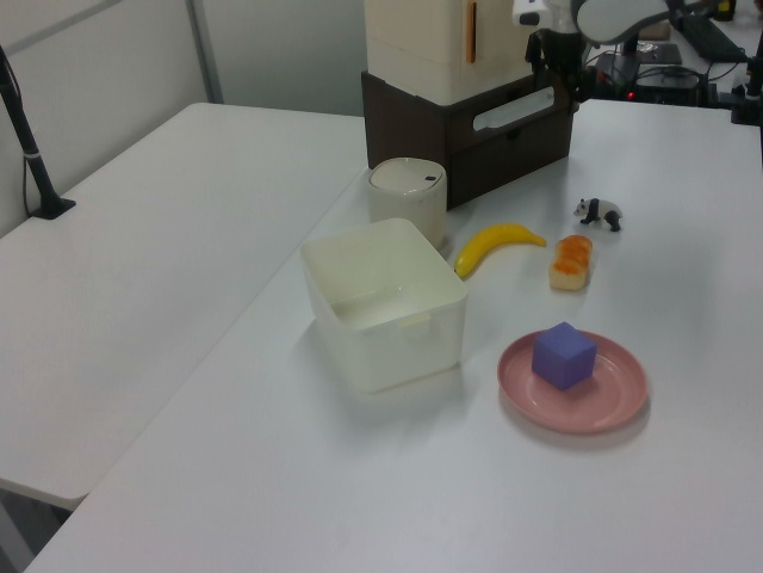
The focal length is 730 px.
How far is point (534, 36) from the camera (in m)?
1.257
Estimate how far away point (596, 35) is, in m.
1.018
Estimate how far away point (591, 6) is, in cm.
99.2
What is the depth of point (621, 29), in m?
0.997
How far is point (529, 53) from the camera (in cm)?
129.0
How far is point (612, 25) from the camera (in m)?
0.995
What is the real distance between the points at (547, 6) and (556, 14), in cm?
1.8
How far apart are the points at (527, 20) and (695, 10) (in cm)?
28.4
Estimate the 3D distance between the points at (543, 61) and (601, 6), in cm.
27.8
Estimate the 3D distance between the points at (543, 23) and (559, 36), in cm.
3.6
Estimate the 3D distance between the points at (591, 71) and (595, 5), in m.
0.220
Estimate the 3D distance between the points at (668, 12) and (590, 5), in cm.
10.1
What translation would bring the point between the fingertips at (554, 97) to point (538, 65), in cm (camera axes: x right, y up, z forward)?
-3.6, 5.0, -2.6
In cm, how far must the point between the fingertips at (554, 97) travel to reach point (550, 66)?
6.9
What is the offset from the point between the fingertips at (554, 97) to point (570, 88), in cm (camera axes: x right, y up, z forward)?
1.0, -0.4, -7.0
